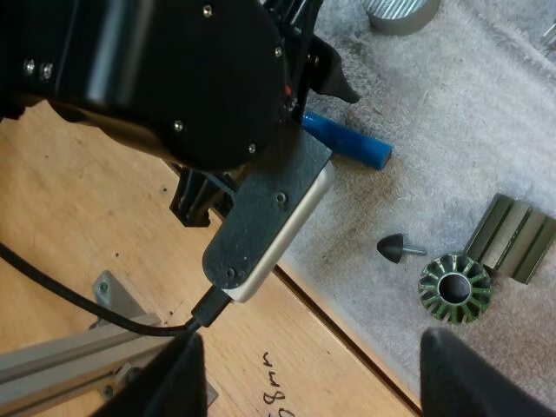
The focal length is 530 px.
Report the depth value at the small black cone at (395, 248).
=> Approx. 0.340 metres
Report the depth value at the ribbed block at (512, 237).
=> Approx. 0.302 metres
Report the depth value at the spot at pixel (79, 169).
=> Approx. 0.452 metres
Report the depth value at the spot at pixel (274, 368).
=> Approx. 0.386 metres
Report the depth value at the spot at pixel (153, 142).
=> Approx. 0.175 metres
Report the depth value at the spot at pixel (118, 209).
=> Approx. 0.436 metres
